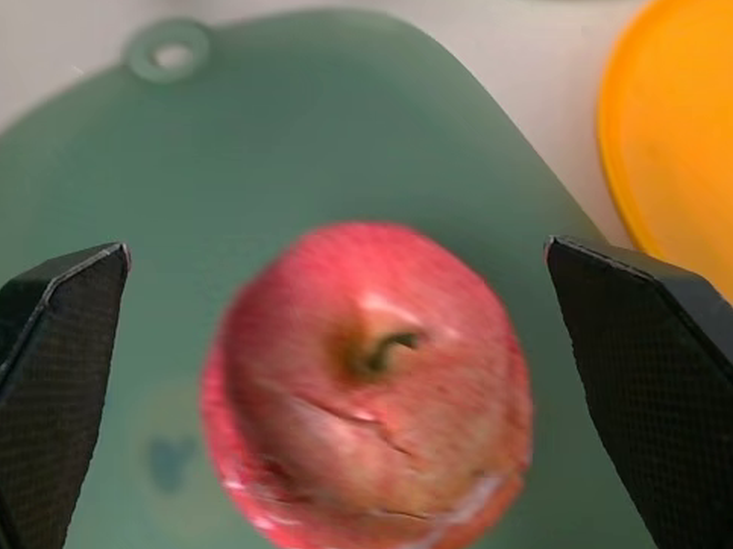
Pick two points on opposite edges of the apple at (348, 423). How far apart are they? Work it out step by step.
Actual size ≈ 7.0 cm
Edges: (244, 514), (496, 295)
Size in pixels = √((496 − 244)² + (514 − 295)²) = 334 px
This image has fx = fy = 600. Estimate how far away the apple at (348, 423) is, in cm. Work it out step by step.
Depth = focal length × actual size ÷ size in pixels = 600 × 7.0 ÷ 334 = 12.6 cm
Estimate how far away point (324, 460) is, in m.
0.12
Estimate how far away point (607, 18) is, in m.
0.25
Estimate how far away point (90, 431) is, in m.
0.08
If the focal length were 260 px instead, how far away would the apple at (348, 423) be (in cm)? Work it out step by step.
Depth = focal length × actual size ÷ size in pixels = 260 × 7.0 ÷ 334 = 5.4 cm
